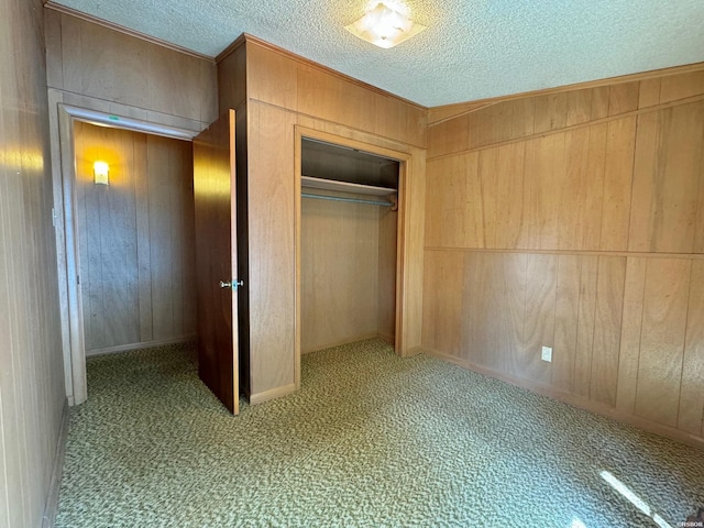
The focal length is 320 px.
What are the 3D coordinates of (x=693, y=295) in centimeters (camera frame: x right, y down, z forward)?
(217, 20, 205)

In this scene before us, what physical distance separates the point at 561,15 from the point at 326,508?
9.42ft

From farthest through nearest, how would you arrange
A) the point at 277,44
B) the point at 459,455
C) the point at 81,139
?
the point at 81,139 > the point at 277,44 > the point at 459,455

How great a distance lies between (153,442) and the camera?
196 centimetres

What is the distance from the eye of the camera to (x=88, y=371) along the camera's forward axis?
9.64 feet

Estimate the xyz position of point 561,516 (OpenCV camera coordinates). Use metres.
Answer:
(0.98, 1.18, 1.50)

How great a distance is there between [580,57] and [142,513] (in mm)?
3599

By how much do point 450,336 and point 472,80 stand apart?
2366 millimetres

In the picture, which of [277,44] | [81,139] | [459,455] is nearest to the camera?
[459,455]

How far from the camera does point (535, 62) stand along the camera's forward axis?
2.27m

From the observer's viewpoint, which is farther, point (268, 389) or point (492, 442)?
point (268, 389)

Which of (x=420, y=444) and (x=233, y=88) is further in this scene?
(x=233, y=88)

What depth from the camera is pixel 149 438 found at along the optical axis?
2.00 meters

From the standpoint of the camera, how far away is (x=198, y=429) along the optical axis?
2.11m

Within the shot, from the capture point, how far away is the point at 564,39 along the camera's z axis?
6.54 ft

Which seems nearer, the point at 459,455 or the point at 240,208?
the point at 459,455

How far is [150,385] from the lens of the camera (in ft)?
8.86

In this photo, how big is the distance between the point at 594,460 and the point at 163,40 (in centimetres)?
400

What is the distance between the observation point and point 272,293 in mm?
2502

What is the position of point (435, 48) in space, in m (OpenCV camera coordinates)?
(0.57, -1.48, 2.22)

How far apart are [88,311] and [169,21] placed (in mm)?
2877

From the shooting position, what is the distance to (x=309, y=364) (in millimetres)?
3240

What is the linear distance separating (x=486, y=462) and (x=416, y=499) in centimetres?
54
